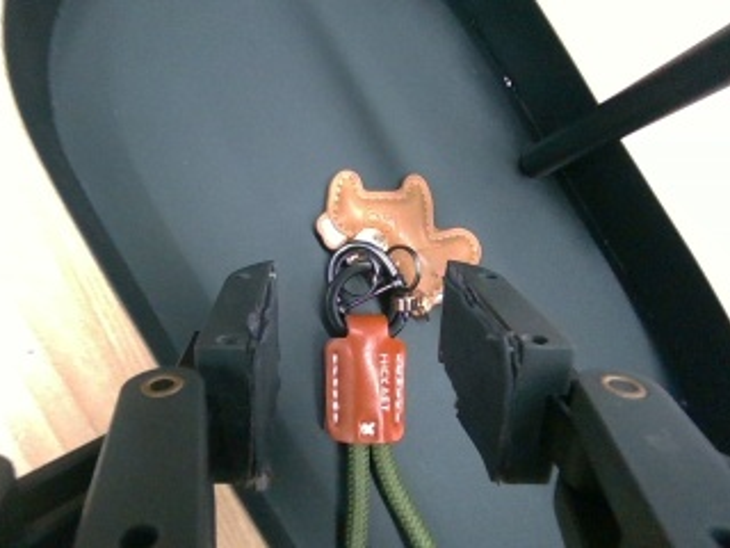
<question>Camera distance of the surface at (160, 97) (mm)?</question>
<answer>163mm</answer>
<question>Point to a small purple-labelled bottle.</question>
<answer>small purple-labelled bottle not visible</answer>
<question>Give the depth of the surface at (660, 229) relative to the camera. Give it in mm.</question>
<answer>168mm</answer>
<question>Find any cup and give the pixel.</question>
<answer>no cup visible</answer>
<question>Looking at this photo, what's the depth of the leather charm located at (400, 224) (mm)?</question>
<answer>172mm</answer>
